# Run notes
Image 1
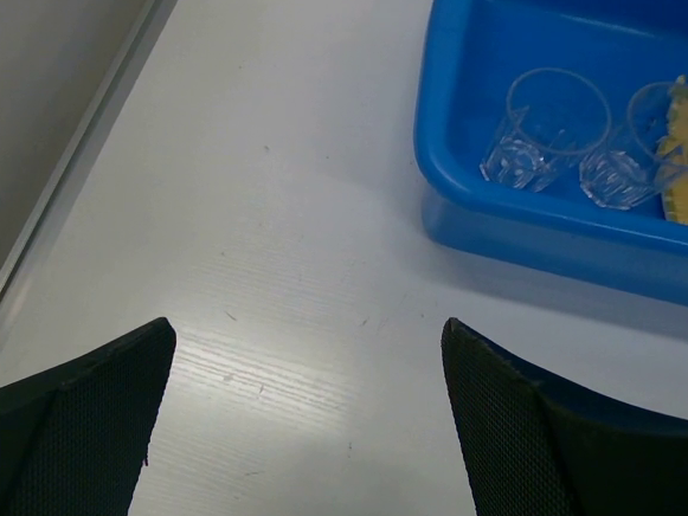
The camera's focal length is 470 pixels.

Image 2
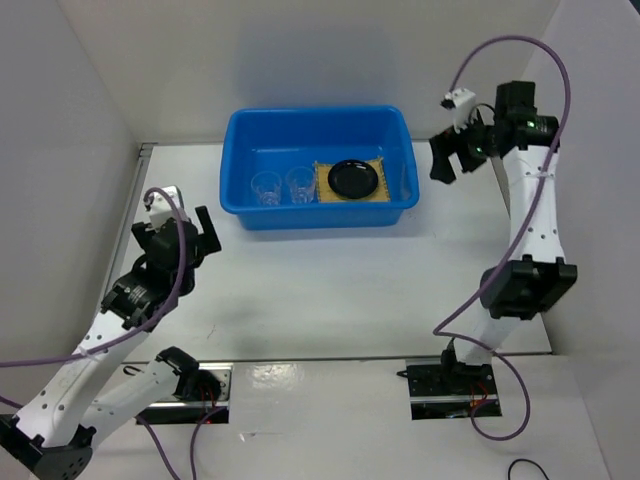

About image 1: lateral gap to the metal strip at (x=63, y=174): left: 9.7 inches
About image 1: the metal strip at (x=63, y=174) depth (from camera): 17.5 inches
